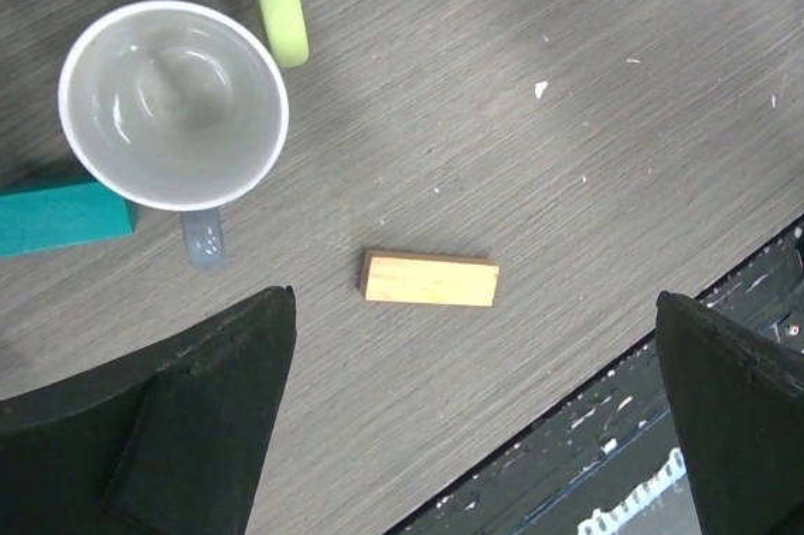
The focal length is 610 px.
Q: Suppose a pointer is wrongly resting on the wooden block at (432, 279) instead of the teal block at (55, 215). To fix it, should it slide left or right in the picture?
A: Left.
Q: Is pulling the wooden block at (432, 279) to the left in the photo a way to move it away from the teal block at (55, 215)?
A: No.
